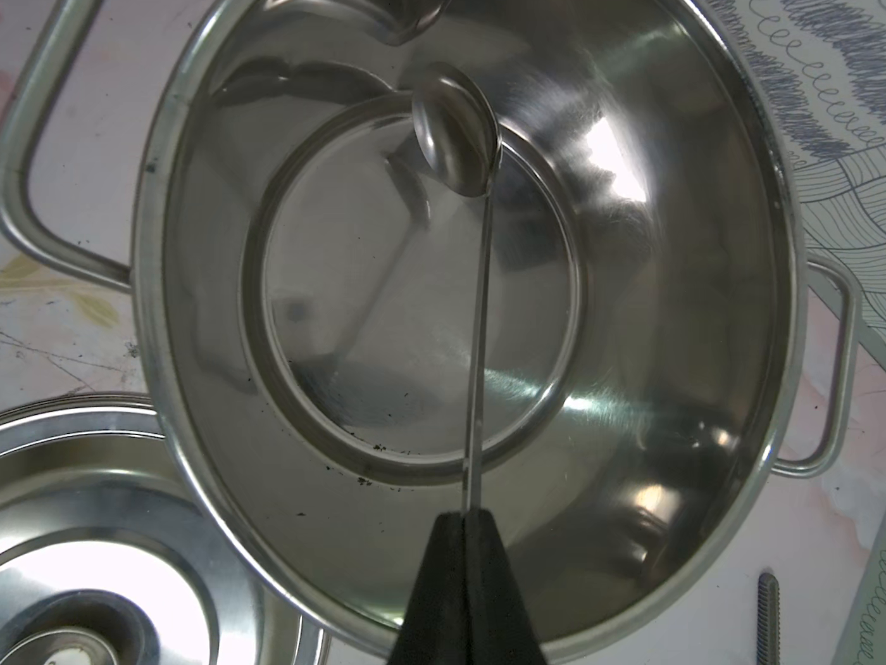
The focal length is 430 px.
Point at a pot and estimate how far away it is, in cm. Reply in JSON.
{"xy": [298, 279], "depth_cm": 28.3}
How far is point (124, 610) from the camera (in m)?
0.236
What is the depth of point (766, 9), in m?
0.307
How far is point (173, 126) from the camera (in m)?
0.119
